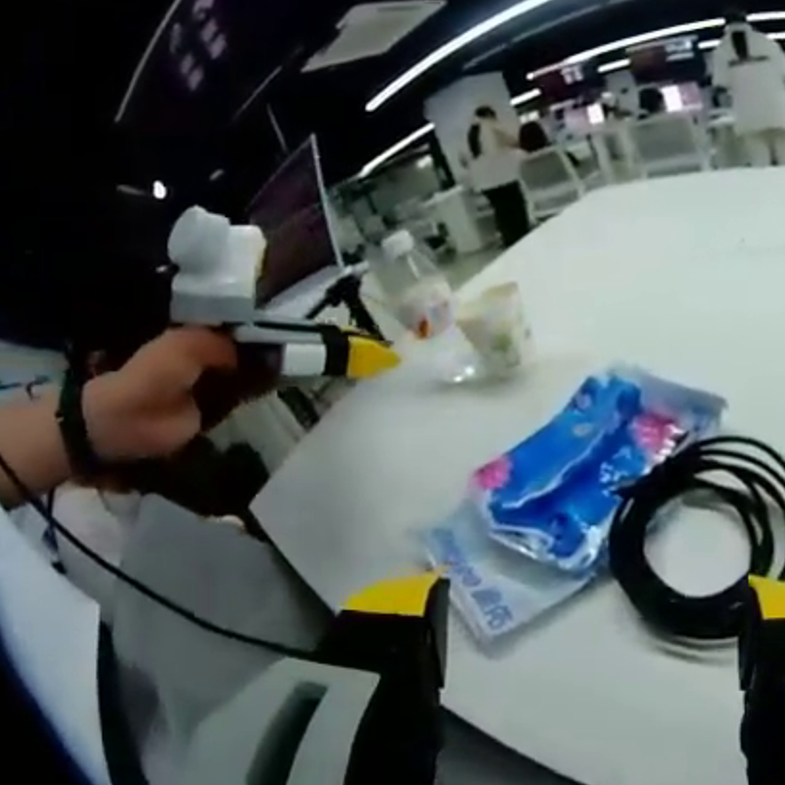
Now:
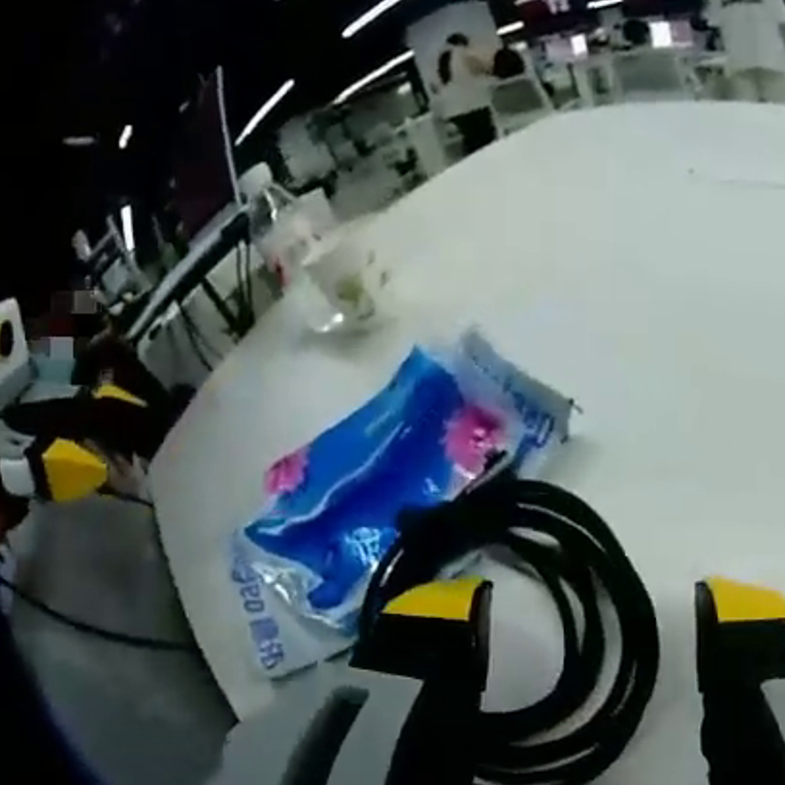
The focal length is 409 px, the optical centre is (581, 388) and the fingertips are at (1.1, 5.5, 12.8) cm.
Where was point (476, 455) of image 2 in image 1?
[660, 442]
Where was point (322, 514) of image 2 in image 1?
[555, 489]
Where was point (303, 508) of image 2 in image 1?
[535, 488]
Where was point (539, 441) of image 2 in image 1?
[703, 428]
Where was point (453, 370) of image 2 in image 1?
[639, 385]
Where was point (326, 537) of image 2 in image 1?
[551, 509]
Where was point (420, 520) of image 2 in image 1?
[638, 479]
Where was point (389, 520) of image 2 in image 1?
[605, 489]
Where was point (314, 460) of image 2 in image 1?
[517, 463]
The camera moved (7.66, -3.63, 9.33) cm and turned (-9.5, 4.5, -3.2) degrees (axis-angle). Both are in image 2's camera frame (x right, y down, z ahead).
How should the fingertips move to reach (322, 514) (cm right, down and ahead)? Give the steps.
Match in image 1: (555, 489)
Lens distortion: too large to triangulate
Depth by eye ≈ 14.5 cm
Right of the camera ≈ -11.2 cm
Down from the camera ≈ 5.5 cm
Offset = (right, down, depth) - fingertips = (-11.2, 5.5, 14.5) - (1.1, 5.5, 12.8) = (-12.3, 0.0, 1.7) cm
Is that point where the fingertips would close? no
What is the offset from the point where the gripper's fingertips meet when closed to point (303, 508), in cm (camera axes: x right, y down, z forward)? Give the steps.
Match in image 1: (535, 488)
Lens distortion: too large to triangulate
Depth by eye ≈ 14.6 cm
Right of the camera ≈ -12.5 cm
Down from the camera ≈ 5.4 cm
Offset = (right, down, depth) - fingertips = (-12.5, 5.4, 14.6) - (1.1, 5.5, 12.8) = (-13.6, -0.1, 1.8) cm
Is that point where the fingertips would close? no
